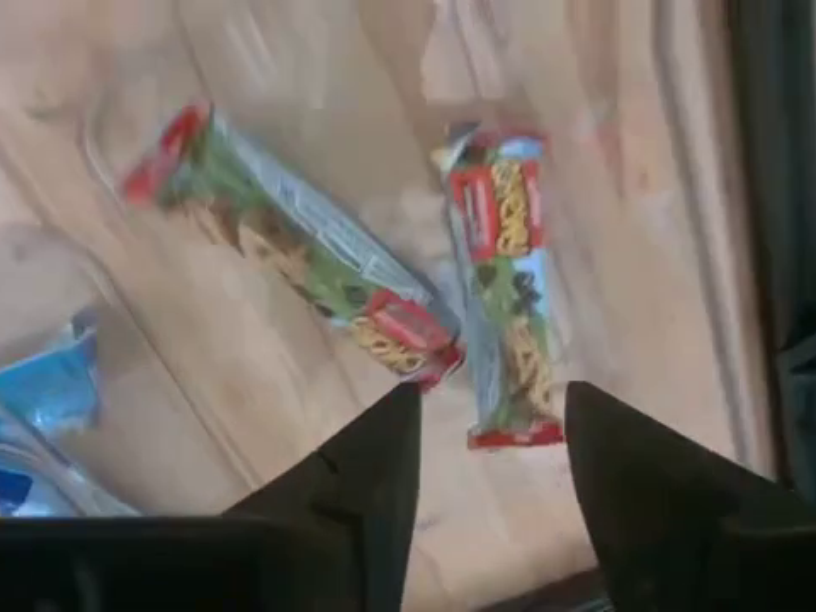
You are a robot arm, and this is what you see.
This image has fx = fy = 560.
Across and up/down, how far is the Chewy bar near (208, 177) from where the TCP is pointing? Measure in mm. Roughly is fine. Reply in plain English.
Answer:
92 millimetres left and 32 millimetres up, then it's aligned.
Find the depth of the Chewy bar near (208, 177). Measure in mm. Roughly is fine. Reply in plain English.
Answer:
It's roughly 190 millimetres from the lens.
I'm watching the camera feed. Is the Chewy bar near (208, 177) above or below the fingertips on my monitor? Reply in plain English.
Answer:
In the photo, the Chewy bar near (208, 177) is above the fingertips.
